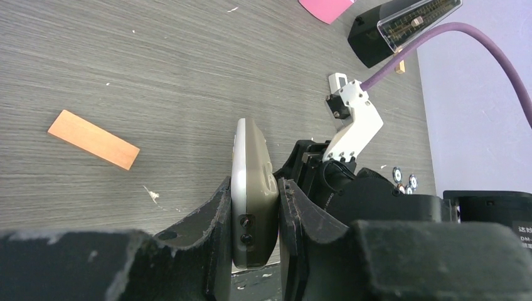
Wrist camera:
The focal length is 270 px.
The breadth of the orange block at x=71, y=128 is about 1.0 inches.
From the viewpoint of this photo, the orange block at x=71, y=128 is 9.7 inches away.
